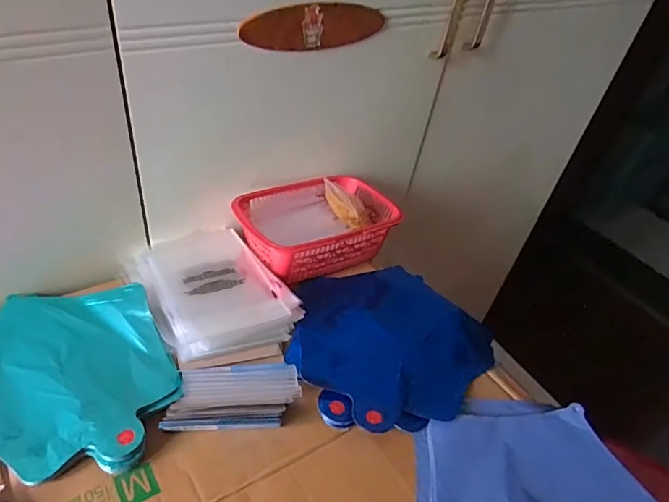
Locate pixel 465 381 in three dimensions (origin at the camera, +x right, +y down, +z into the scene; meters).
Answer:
(0.145, 0.150, 0.544)

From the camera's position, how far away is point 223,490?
39.8cm

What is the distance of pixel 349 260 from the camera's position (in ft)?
2.159

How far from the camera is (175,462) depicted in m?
0.410

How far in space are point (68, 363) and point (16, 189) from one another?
298 millimetres

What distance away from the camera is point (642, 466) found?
730 millimetres

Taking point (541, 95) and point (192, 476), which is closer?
point (192, 476)

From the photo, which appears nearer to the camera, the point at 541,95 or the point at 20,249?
the point at 20,249

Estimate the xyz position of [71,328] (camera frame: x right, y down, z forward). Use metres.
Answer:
(-0.302, 0.089, 0.505)

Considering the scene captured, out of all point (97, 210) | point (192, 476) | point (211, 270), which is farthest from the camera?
point (97, 210)

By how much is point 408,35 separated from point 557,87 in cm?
53.0

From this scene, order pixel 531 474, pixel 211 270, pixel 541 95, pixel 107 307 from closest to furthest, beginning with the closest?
pixel 531 474 → pixel 107 307 → pixel 211 270 → pixel 541 95

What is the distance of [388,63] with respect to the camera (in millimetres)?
744

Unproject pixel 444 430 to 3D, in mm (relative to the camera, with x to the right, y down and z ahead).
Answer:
(109, 184, 481)

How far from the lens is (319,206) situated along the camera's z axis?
698mm

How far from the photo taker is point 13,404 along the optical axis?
420mm

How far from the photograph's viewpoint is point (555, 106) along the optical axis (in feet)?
3.697

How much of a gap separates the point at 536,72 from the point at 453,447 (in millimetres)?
902

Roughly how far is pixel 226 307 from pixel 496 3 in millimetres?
572

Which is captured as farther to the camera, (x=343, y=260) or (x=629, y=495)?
(x=343, y=260)

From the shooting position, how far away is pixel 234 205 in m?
0.637

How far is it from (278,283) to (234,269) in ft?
0.211
